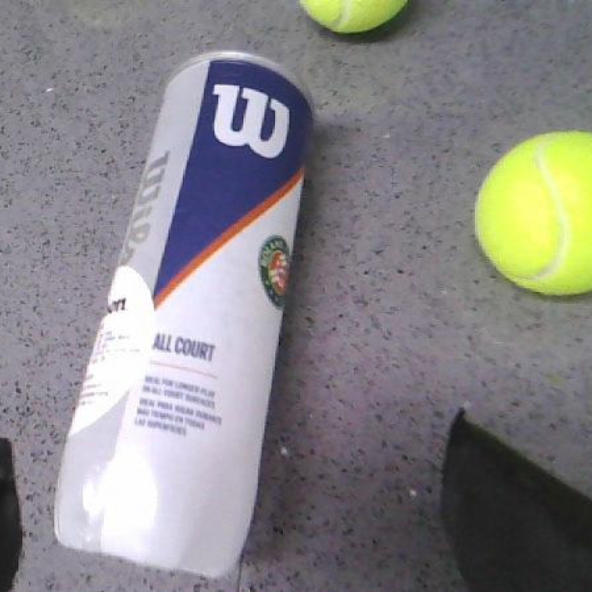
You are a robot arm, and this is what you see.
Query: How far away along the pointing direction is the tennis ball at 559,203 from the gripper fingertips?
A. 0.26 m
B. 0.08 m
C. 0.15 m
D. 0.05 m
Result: C
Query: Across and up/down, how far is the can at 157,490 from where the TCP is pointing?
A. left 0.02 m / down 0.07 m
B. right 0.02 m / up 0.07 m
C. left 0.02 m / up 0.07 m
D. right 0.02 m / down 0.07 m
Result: A
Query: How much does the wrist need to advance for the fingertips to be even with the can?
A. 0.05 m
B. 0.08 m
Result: B
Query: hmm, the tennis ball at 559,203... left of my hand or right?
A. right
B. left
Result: A
